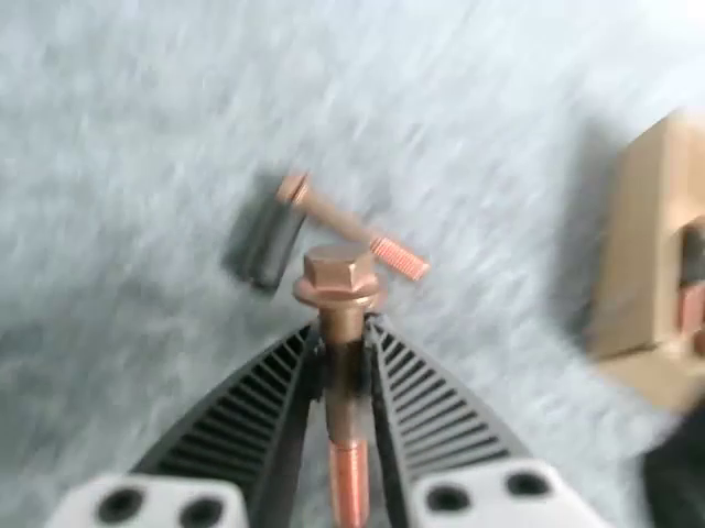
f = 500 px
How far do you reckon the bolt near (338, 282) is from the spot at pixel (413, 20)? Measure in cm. 23.2 cm.
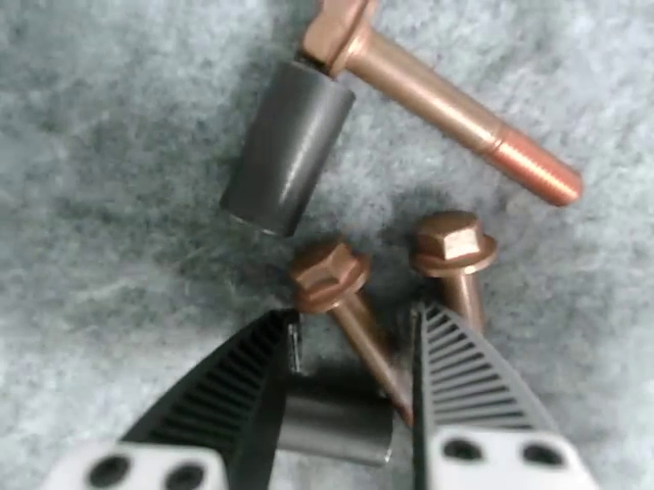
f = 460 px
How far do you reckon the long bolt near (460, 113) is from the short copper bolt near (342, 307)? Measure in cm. 5.2 cm.
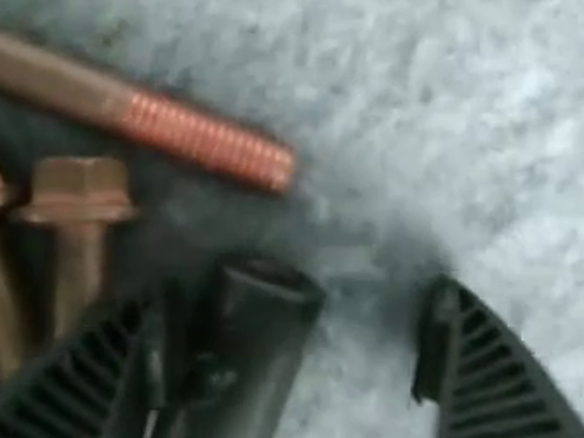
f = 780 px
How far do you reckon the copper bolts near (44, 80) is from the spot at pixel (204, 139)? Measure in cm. 2.5 cm.
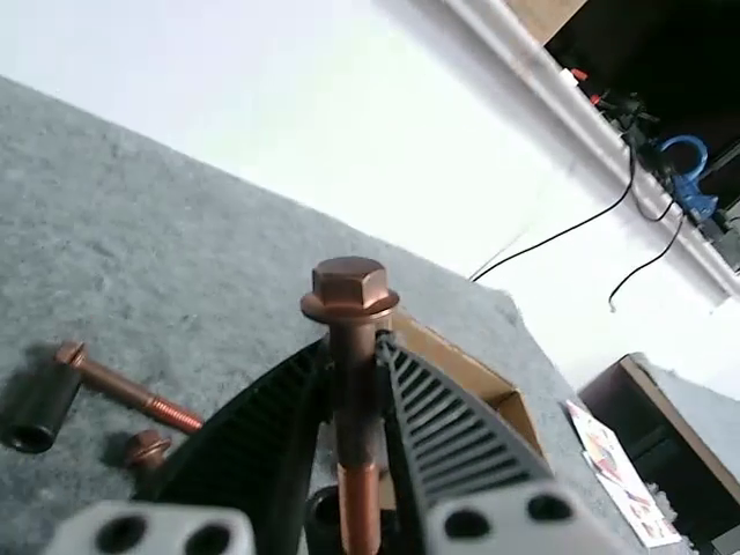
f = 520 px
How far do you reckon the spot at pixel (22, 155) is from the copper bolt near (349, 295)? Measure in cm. 31.6 cm.
